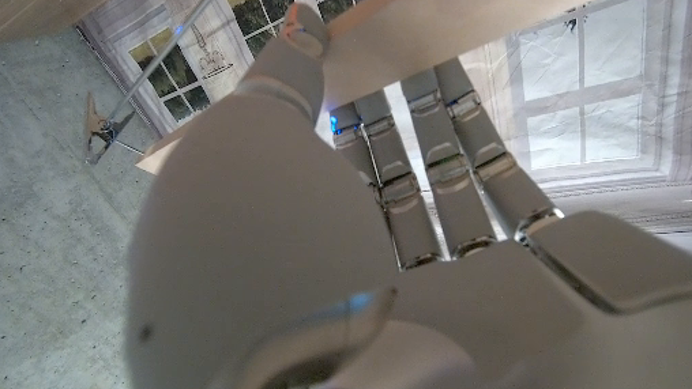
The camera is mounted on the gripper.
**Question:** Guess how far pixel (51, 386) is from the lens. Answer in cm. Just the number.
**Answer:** 76.2

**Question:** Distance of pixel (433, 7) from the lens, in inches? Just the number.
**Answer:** 3.8

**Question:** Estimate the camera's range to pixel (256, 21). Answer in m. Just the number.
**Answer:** 0.660

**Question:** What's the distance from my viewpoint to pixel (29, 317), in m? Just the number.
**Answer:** 0.743

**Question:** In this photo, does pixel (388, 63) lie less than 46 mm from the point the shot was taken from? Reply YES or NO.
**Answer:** NO.

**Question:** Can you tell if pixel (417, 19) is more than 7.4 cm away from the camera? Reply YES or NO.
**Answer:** YES.

